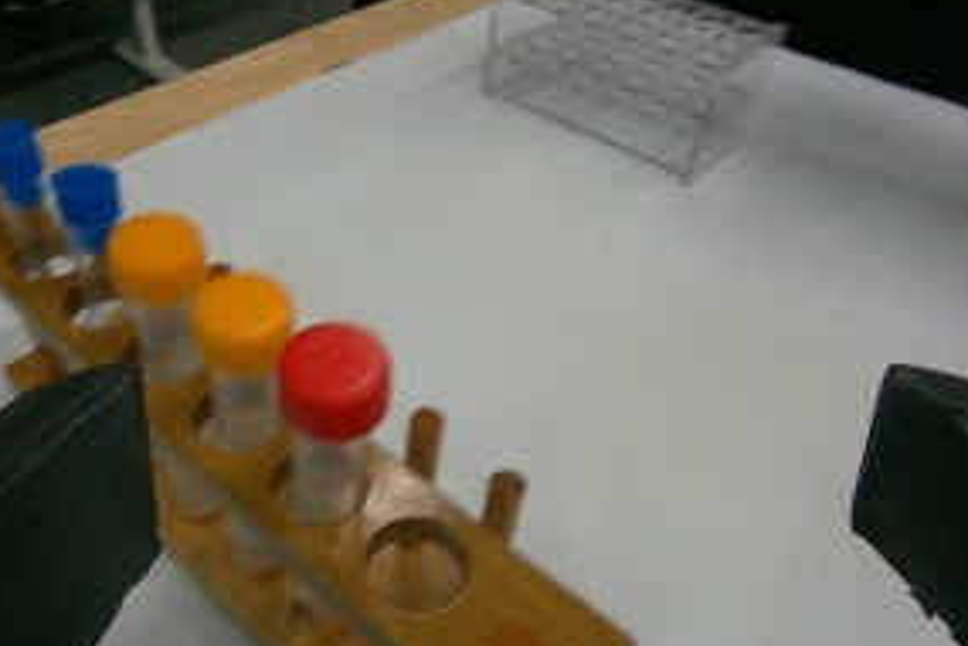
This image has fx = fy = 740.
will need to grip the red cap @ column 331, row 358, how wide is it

2 cm.

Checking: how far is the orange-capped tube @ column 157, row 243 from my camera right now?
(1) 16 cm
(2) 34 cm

1

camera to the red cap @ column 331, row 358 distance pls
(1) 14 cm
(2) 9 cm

1

